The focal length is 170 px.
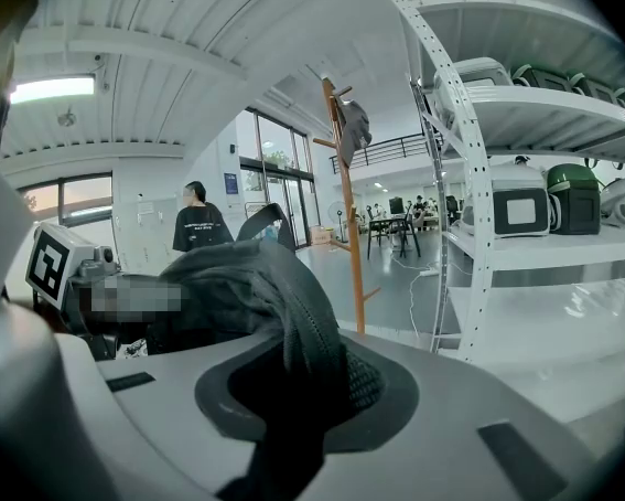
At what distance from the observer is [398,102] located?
4.06 m

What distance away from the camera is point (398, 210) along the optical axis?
426.1cm

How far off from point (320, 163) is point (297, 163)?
1218 mm

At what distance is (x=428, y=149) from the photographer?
0.75m

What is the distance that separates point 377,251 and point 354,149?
3.39 meters

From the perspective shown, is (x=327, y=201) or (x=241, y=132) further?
(x=327, y=201)

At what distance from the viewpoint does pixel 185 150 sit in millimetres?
2222

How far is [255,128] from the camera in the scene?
12.594ft

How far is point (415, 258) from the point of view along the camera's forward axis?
266.1cm

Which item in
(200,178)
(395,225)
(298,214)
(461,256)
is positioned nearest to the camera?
(461,256)

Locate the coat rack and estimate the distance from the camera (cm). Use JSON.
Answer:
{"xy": [348, 216], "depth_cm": 58.5}

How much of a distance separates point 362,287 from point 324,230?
5.09 meters

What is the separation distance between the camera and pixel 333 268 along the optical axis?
303.1cm

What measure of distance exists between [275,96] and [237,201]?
3360 millimetres

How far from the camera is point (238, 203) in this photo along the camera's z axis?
328.1 cm

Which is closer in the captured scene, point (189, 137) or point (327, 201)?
point (189, 137)

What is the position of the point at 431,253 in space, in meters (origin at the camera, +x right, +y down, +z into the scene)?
(2.209, 0.062, 2.728)

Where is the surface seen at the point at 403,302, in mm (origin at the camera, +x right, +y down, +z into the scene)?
(913, 526, 1515)
